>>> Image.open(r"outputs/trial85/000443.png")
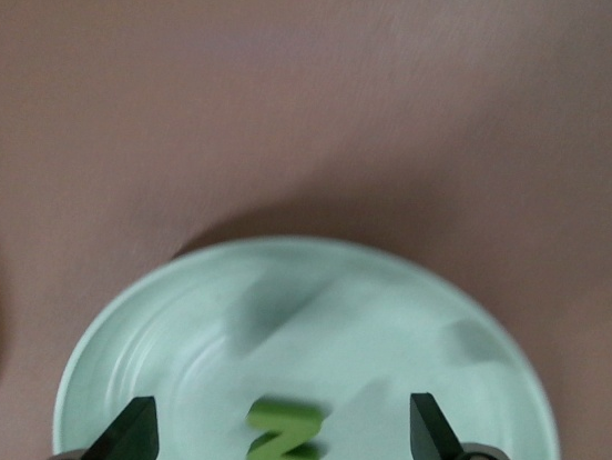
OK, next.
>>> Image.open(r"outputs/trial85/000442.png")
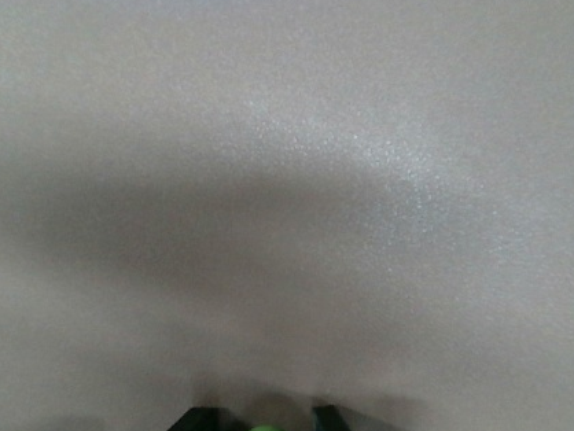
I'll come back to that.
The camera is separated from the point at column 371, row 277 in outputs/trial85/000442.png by 152 millimetres.
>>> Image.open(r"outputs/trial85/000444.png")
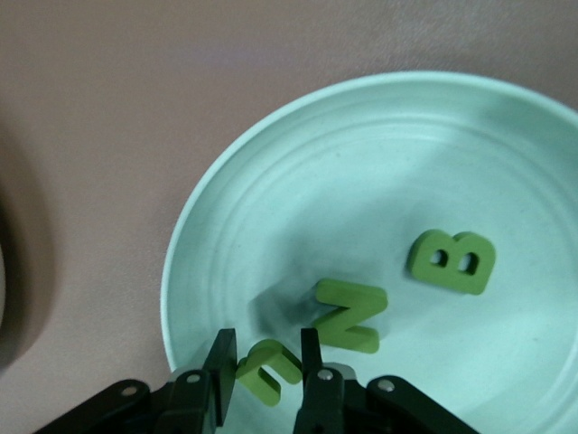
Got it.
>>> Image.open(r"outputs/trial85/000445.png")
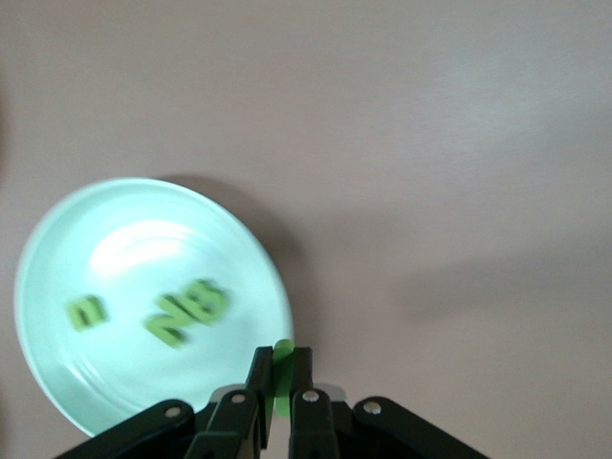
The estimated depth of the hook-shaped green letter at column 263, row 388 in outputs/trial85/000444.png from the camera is 155 millimetres.
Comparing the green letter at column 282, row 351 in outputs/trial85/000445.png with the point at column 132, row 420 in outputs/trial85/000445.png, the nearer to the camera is the point at column 132, row 420 in outputs/trial85/000445.png.
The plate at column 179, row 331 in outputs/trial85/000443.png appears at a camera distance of 228 millimetres.
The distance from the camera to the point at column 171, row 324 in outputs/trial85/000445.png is 202 millimetres.
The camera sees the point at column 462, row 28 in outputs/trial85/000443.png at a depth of 199 millimetres.
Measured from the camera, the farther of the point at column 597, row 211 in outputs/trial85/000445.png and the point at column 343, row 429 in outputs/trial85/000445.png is the point at column 597, row 211 in outputs/trial85/000445.png.
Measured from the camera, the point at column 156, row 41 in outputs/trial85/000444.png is 167 millimetres away.
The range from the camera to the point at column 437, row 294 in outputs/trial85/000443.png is 206 millimetres.
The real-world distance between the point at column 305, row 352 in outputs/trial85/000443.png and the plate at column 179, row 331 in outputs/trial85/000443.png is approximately 68 millimetres.
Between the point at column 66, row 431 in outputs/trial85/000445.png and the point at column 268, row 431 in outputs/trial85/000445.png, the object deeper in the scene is the point at column 66, row 431 in outputs/trial85/000445.png.
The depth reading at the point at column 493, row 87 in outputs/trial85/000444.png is 133 millimetres.
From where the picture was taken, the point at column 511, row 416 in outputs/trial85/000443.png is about 216 millimetres away.
